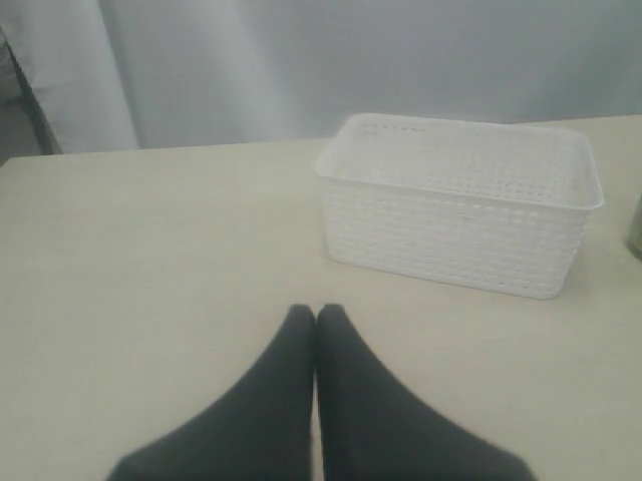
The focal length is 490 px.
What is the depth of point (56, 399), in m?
0.32
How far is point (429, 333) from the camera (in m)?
0.36
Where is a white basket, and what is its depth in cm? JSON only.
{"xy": [461, 200], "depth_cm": 35.3}
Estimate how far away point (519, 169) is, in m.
0.46
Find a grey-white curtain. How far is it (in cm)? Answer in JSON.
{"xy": [302, 60], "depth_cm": 68.0}
